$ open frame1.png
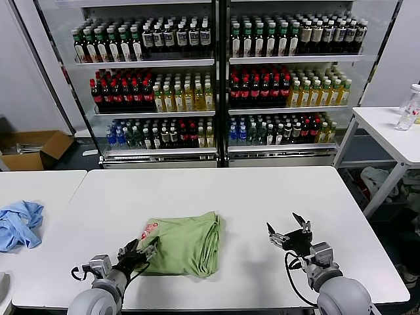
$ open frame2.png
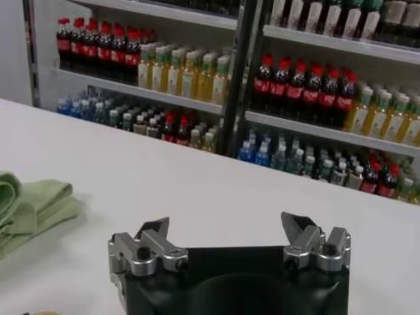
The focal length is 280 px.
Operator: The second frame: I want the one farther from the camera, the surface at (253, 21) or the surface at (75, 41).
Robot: surface at (75, 41)
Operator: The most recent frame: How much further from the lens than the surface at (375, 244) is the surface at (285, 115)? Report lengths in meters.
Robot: 0.84
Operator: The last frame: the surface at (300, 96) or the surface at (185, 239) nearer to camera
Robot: surface at (185, 239)
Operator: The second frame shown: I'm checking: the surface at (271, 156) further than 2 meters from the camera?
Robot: no
